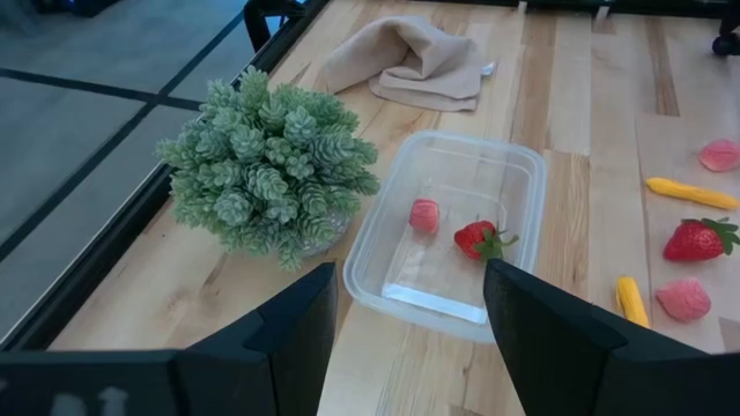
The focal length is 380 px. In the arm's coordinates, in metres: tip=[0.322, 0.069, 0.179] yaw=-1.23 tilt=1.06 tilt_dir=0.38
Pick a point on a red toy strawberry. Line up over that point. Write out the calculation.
Red toy strawberry: pixel (481, 239)
Spot straight below the gripper: below the picture
Error right in the picture ≈ 0.064 m
Error up in the picture ≈ 0.118 m
Picture right, in the arm's axes = (cos(yaw), sin(yaw)) = (cos(-1.23), sin(-1.23)) = (0.334, -0.942)
Picture up, in the arm's axes = (-sin(yaw), cos(yaw)) = (0.942, 0.334)
Move = error right * picture right + error up * picture up = 0.064 * (0.334, -0.942) + 0.118 * (0.942, 0.334) = (0.133, -0.021) m
New position = tip + move = (0.322, 0.069) + (0.133, -0.021) = (0.455, 0.048) m
Length of the move = sqrt(0.133^2 + (-0.021)^2) = 0.135 m
Lined up before the move (within 0.02 m)? 0.135 >= 0.02, so no
